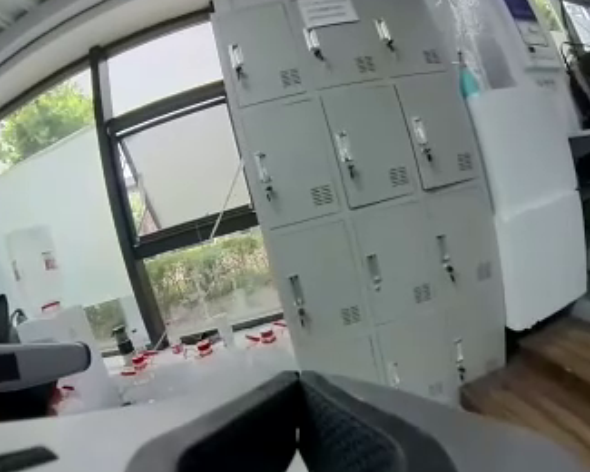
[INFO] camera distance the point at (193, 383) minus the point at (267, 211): 25 cm
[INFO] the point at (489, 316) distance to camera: 98 cm
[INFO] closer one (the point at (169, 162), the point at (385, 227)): The point at (385, 227)
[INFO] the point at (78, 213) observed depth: 162 cm
